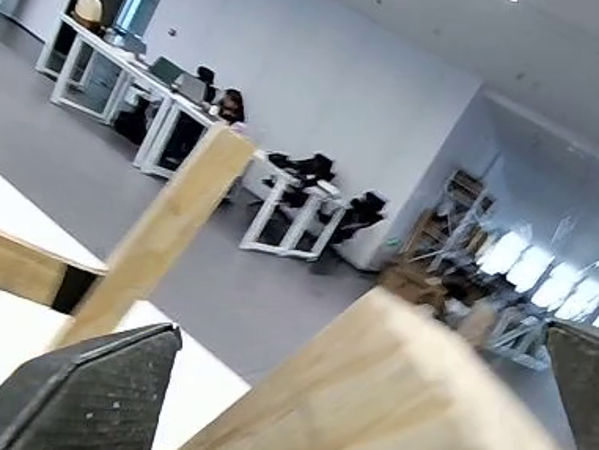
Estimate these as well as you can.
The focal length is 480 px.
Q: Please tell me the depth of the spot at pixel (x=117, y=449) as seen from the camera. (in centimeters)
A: 7.8 cm
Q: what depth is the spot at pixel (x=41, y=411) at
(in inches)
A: 2.5 in
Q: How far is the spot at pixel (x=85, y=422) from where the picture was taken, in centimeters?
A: 7.0 cm
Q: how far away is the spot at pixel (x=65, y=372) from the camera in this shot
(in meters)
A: 0.069 m
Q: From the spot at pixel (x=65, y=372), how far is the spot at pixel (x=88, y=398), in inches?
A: 0.2 in
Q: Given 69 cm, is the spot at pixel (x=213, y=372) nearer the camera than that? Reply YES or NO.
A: YES
